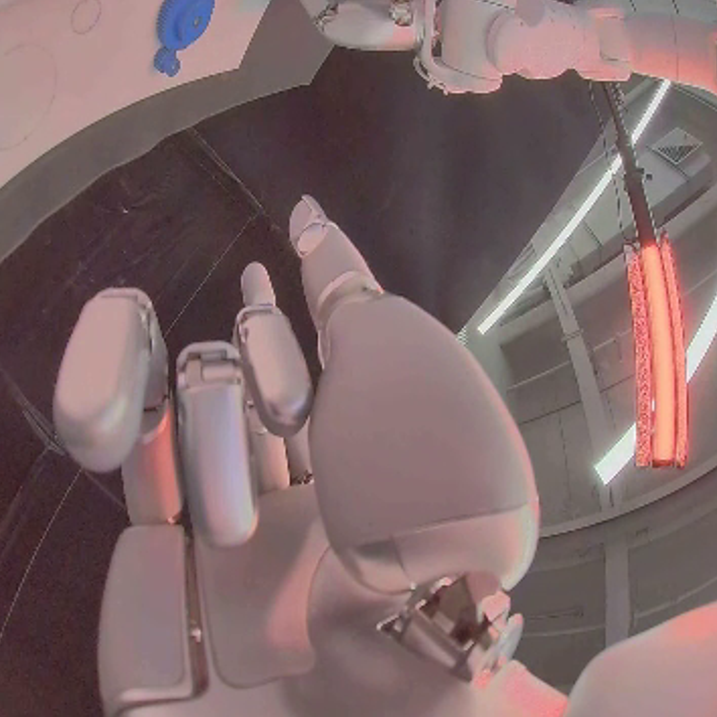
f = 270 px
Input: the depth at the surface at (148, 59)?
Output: Around 14.4 centimeters
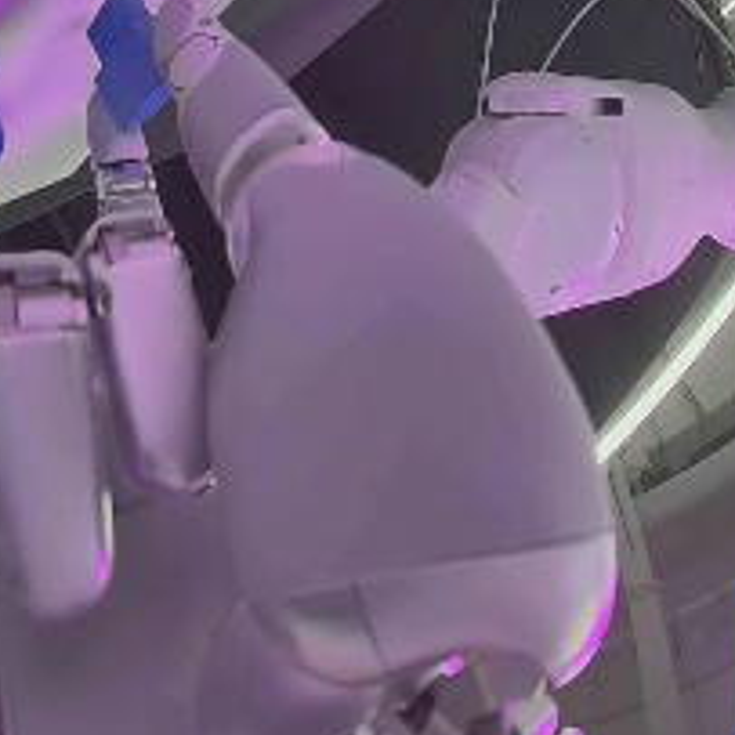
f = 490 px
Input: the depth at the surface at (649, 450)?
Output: Around 295.1 centimeters
